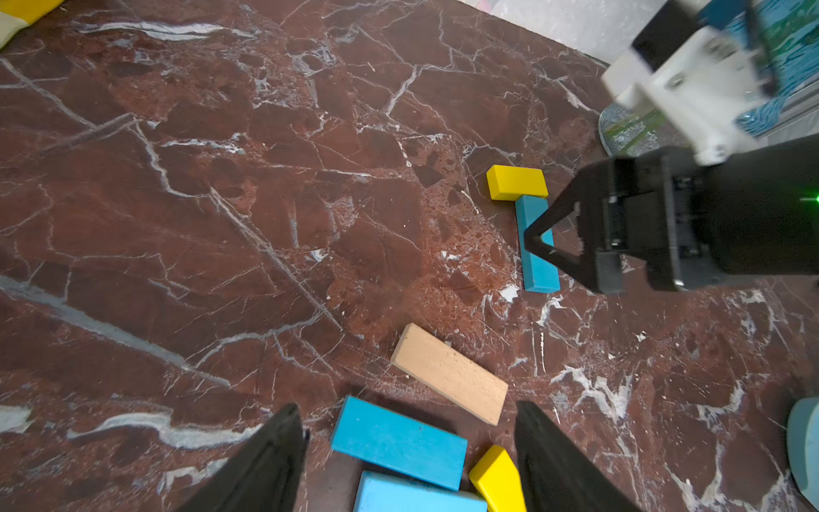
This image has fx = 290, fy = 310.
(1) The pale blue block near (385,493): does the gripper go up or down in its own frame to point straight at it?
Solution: down
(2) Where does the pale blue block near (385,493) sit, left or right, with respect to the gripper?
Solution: left
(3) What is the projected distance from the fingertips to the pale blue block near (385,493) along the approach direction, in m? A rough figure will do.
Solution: 0.03m
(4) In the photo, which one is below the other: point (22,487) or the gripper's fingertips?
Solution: point (22,487)
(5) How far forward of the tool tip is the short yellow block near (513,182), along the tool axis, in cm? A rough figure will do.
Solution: 23cm
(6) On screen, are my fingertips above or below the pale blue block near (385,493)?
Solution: above
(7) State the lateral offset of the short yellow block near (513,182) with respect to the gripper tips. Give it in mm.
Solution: 108mm right
